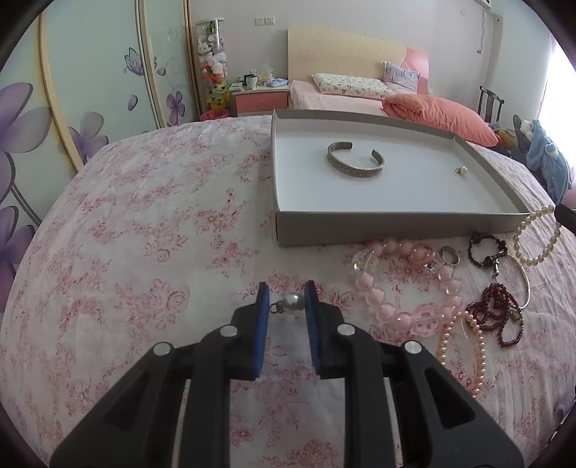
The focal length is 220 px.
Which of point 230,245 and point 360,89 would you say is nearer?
point 230,245

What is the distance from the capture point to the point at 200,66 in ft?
4.61

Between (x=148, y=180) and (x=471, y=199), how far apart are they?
0.40 metres

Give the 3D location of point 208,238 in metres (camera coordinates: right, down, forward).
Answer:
(-0.061, 0.003, 0.165)

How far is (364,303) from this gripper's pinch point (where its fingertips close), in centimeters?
5.1

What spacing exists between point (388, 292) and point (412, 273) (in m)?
0.03

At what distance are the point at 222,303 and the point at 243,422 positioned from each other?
0.07 meters

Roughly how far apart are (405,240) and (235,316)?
0.442 ft

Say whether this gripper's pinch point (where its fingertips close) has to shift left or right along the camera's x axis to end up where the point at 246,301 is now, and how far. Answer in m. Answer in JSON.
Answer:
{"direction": "left", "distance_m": 0.025}

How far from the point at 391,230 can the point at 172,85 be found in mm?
1763

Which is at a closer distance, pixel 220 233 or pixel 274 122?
pixel 220 233

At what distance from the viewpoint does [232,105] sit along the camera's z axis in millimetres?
1658

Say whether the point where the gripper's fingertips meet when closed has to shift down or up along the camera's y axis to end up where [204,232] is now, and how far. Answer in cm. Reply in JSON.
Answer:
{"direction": "up", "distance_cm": 3.7}

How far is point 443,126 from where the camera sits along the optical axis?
864mm

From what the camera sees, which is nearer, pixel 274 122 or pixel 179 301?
pixel 179 301

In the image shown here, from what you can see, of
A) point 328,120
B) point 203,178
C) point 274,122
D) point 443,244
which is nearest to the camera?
point 443,244

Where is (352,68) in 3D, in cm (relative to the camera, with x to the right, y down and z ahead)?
(60.9, -155.1, 156.0)

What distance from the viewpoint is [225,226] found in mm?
173

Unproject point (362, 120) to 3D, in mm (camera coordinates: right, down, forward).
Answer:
(109, -167, 277)

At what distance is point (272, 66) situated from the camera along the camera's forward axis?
1588mm

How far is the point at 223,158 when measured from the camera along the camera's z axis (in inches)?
9.59

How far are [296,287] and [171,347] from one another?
3.52 inches

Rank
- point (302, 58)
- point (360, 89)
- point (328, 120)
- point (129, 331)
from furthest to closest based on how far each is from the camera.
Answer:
point (302, 58)
point (360, 89)
point (328, 120)
point (129, 331)

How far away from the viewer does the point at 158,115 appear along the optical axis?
108.9cm

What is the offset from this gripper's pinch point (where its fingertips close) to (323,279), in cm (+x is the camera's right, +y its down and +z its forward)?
(2.4, -0.5, 1.3)

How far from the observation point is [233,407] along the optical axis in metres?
0.09

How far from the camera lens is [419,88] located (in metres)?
1.61
